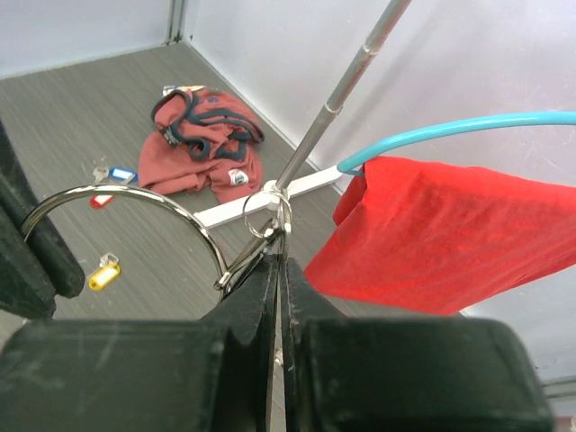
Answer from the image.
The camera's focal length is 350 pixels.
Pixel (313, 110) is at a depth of 0.78 metres.
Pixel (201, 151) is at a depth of 0.65 metres.
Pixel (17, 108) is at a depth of 0.63 metres.
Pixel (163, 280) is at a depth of 0.56 metres.
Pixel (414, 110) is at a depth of 0.64 metres.
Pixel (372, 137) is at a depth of 0.72 metres.
